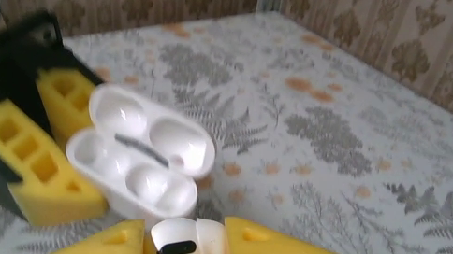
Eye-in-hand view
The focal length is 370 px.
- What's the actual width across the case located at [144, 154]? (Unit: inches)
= 2.2
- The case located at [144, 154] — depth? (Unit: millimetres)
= 151
